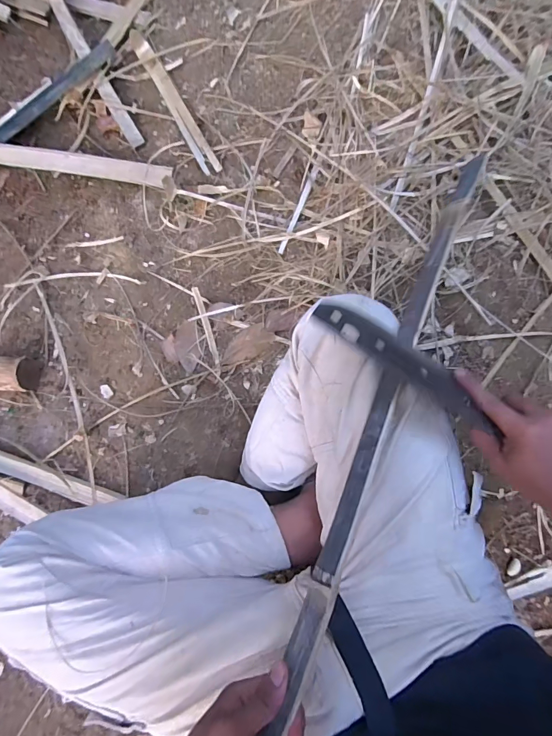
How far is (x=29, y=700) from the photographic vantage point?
651 millimetres

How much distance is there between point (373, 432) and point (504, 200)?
497 millimetres

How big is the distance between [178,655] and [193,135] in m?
0.794

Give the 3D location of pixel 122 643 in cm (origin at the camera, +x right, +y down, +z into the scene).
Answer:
(-15.7, 28.2, 39.2)

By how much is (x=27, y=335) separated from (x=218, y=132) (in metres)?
0.523

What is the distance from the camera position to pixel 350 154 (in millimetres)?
658

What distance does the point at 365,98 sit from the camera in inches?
26.08

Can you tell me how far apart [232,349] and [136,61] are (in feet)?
1.985

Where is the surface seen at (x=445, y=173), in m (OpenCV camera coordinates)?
(0.277, -0.318, 0.626)

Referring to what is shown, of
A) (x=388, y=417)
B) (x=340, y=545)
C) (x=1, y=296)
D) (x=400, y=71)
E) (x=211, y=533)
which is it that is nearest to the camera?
(x=340, y=545)

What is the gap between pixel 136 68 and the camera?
0.748 m

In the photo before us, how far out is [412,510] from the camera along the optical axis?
389 millimetres

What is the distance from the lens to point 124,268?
0.714m

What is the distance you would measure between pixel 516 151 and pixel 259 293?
46.9 centimetres

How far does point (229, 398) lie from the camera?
0.658 metres

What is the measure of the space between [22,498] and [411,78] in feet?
3.253

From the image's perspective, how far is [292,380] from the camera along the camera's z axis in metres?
0.494

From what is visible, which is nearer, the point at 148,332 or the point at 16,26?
the point at 148,332

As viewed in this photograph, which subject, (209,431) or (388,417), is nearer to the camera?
(388,417)

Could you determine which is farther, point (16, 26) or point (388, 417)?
point (16, 26)

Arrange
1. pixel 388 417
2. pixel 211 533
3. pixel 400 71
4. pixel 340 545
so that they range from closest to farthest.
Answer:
1. pixel 340 545
2. pixel 388 417
3. pixel 211 533
4. pixel 400 71

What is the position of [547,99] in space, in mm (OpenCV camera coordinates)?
(427, -422, 603)

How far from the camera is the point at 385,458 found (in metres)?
0.403
